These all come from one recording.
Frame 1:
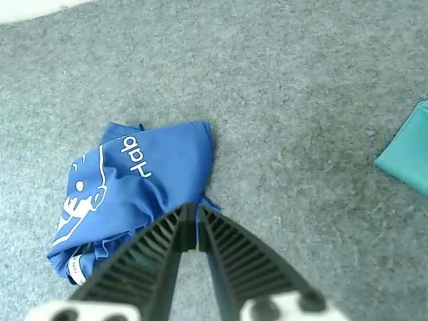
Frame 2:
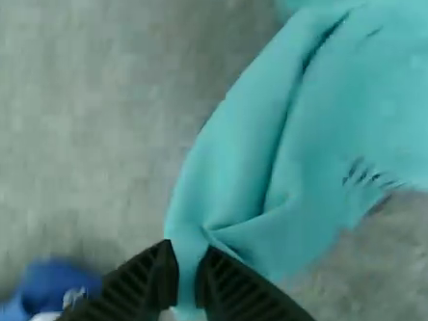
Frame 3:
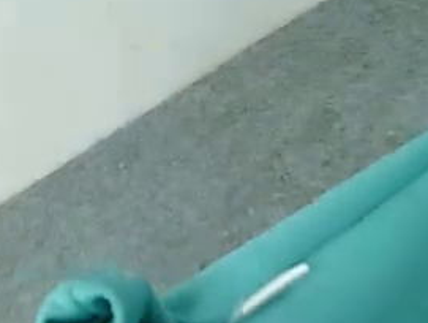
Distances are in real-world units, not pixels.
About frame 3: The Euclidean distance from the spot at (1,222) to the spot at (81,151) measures 0.071 m.
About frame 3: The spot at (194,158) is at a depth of 0.424 m.
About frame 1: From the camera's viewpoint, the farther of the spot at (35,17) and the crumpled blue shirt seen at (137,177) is the spot at (35,17).
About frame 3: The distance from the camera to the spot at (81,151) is 0.469 m.
